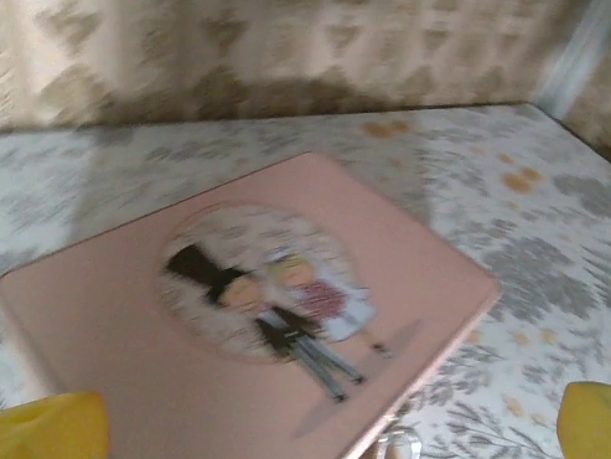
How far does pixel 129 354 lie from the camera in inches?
8.75

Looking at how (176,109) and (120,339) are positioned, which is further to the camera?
(176,109)

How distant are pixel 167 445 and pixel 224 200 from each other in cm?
16.0

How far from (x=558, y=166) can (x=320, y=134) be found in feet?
1.09

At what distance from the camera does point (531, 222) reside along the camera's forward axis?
52.5 centimetres

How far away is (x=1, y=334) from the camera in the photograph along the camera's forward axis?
30.8cm

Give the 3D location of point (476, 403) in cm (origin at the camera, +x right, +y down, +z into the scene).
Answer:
(12.3, 12.6, 34.1)

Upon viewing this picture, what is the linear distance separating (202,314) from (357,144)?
37.0 centimetres

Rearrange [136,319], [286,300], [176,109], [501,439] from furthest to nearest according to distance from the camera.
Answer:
1. [176,109]
2. [501,439]
3. [286,300]
4. [136,319]

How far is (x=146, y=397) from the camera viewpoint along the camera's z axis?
0.686 ft

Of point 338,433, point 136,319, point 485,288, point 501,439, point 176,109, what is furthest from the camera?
point 176,109

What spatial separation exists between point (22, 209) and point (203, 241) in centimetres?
19.8

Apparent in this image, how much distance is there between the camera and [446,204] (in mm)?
518

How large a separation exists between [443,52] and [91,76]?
0.44m

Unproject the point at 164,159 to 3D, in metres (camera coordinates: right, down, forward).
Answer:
(-0.137, -0.068, 0.473)

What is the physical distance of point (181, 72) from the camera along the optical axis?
504mm

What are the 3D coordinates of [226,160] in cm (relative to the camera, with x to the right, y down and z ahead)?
(-8.0, -6.9, 49.2)

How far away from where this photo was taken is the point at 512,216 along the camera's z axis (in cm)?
52.8

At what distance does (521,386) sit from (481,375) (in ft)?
0.10

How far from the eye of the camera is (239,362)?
0.23 meters

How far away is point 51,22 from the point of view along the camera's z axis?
16.66 inches

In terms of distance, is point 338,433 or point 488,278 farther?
point 488,278

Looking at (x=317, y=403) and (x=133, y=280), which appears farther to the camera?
(x=133, y=280)
